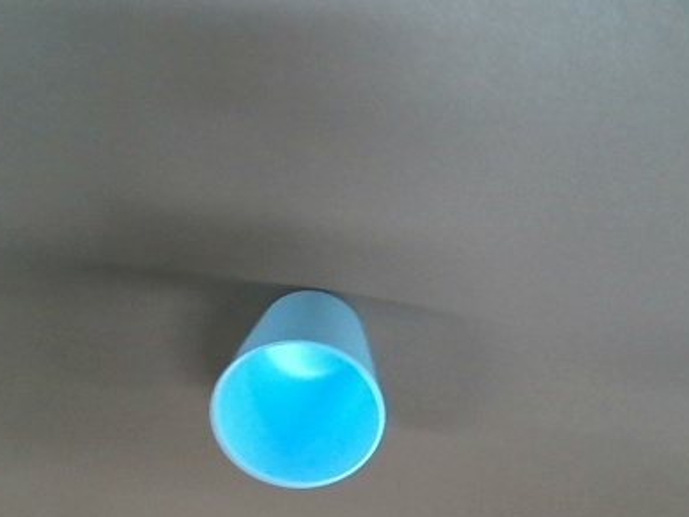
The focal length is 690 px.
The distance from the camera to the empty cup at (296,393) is 372mm.
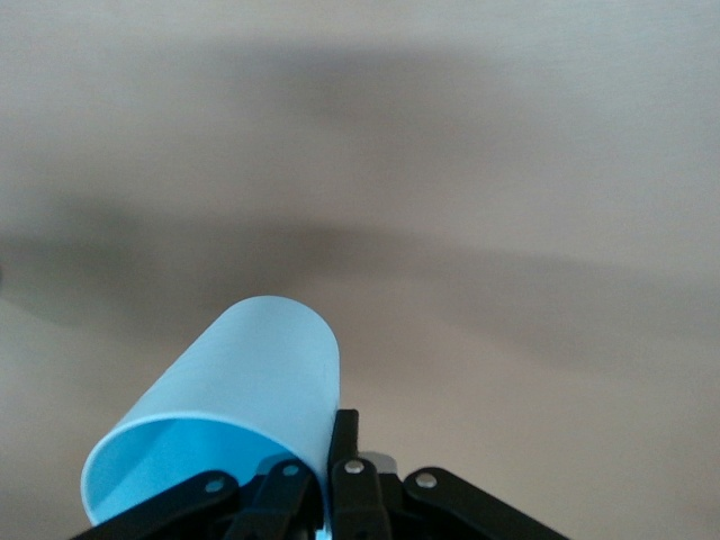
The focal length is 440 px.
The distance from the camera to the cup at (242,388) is 118mm.
